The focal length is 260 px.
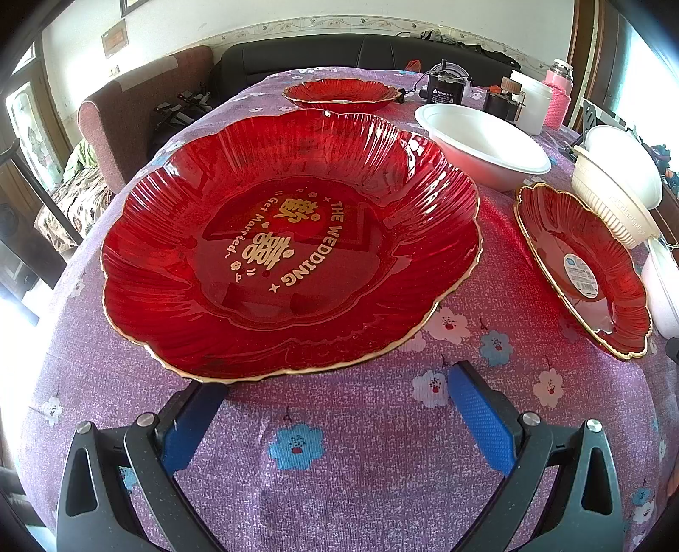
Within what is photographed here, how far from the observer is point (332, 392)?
0.107 metres

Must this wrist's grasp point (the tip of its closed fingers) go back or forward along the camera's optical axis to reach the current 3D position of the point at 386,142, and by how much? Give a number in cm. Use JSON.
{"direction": "forward", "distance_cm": 2.4}

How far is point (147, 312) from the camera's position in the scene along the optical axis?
0.092 metres

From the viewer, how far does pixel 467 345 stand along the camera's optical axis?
0.385ft

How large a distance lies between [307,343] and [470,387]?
0.220 ft

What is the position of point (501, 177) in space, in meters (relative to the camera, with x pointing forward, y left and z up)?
(0.160, -0.126, 0.084)

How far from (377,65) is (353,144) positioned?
1.309 metres

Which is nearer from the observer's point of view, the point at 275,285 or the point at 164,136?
the point at 275,285

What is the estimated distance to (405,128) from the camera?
24.8 cm

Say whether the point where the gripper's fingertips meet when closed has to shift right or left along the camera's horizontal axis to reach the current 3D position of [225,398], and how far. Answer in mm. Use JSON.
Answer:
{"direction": "left", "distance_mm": 51}

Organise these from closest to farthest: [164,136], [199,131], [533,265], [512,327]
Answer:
[512,327] → [533,265] → [199,131] → [164,136]

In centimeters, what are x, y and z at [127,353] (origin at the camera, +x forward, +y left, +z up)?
(10.6, 11.7, -3.8)

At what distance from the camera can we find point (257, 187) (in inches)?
7.09

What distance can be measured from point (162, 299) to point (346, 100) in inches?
14.47

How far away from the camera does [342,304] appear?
127 mm

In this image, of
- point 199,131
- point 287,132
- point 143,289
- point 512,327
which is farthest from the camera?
point 199,131

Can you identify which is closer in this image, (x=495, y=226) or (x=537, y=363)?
(x=537, y=363)

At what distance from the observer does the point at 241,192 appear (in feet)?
0.578

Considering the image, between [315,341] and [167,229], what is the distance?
11.7 centimetres

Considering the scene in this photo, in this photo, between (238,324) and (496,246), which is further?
(496,246)

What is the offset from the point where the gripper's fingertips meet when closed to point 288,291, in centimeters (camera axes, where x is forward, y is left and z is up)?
(0.2, 2.5, 3.2)

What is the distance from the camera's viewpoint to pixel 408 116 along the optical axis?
11.00 inches

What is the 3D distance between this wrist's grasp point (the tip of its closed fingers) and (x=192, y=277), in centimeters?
9.2

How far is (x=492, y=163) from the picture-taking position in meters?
0.144

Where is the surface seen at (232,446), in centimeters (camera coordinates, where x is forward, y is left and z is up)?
(9.0, 4.6, -6.9)

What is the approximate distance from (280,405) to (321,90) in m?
0.411
